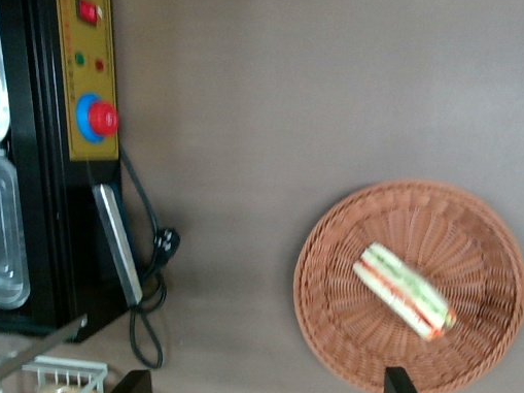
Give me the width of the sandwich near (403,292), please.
I'd say 5.1 centimeters.
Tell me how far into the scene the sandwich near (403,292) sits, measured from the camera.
46.8 centimeters or so.
